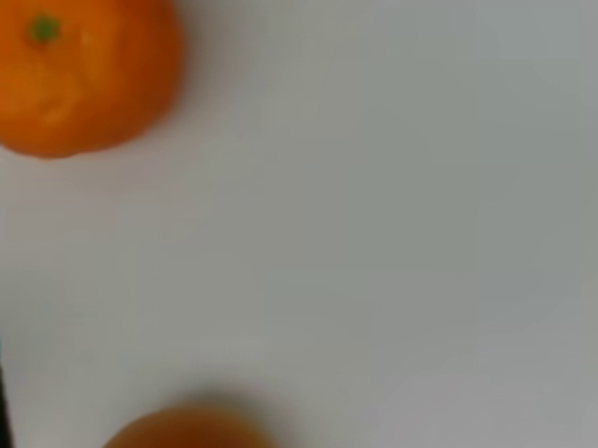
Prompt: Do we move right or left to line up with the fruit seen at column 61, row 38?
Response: Left.

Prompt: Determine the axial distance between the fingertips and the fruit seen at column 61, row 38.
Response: 195 mm.

